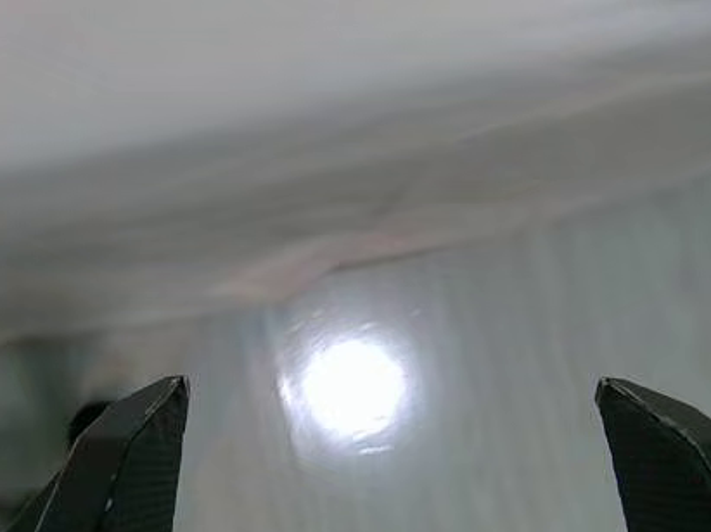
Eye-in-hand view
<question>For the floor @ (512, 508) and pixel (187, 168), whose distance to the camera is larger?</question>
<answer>The floor @ (512, 508)</answer>
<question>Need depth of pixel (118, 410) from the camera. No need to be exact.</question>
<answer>4 in</answer>
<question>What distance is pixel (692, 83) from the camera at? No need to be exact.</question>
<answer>11 in</answer>
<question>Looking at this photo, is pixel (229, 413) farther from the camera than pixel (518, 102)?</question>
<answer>Yes</answer>
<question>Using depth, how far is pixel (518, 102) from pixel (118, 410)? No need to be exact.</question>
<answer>8 in</answer>
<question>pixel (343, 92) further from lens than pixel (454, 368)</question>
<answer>No</answer>
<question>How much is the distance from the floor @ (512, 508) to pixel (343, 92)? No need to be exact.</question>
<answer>20 in</answer>
